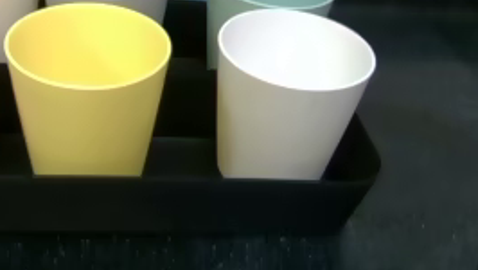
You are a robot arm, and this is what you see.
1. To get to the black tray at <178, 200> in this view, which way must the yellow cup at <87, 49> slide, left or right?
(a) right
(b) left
a
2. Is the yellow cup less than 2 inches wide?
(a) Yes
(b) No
b
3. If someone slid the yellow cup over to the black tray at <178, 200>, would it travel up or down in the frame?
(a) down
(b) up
a
